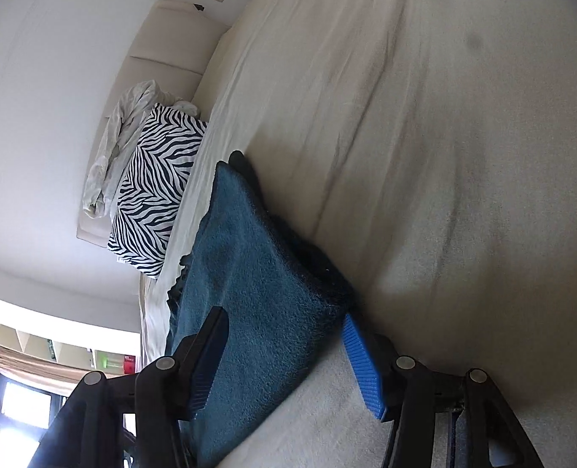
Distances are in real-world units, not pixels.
* **dist the spot at <469, 215> to the spot at <341, 383>:** 0.100m
* **the spot at <377, 184> z distance from camera:** 0.129m
* **spatial distance the spot at <319, 324> to the spot at <377, 184>:** 0.078m
* **greater camera distance (the spot at <469, 215>, the spot at <334, 277>):** the spot at <334, 277>
* **larger camera distance the spot at <86, 286> or the spot at <341, 383>:** the spot at <86, 286>
* **the spot at <367, 458> depth:** 0.086m
* **the spot at <319, 324> distance from viewpoint:** 0.125m
